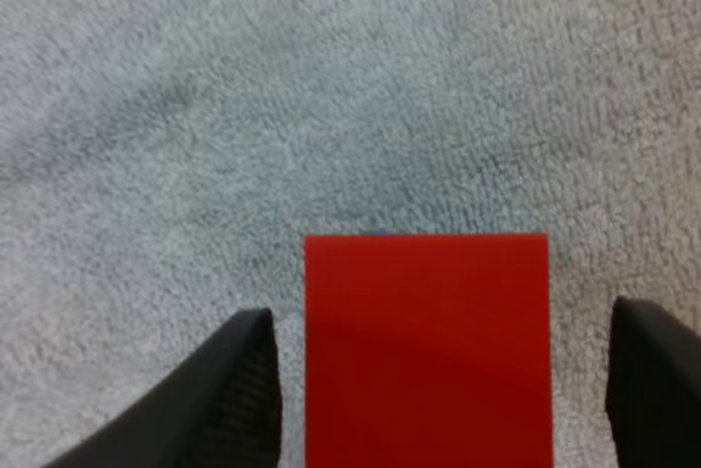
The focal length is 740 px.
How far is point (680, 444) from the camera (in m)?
0.093
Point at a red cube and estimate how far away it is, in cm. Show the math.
Position in the image: (426, 354)
Opposite edges: (307, 358), (551, 357)
Apparent size = √((551 − 307)² + (358 − 357)²) = 244 px
Real size ≈ 3.8 cm
Distance = focal length × real size / apparent size = 740 × 3.8 / 244 = 11.5 cm
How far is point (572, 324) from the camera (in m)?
0.193
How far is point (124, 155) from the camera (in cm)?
20.4
